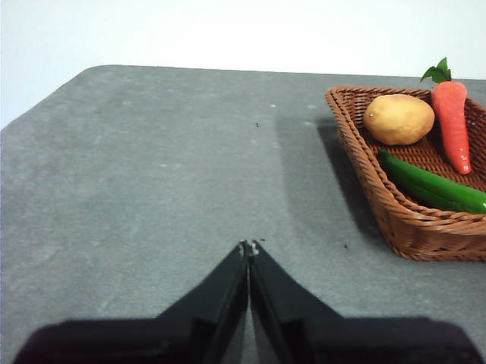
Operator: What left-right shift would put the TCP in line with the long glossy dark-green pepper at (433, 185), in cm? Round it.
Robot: right 17
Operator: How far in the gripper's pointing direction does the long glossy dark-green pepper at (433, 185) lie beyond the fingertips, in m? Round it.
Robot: 0.18
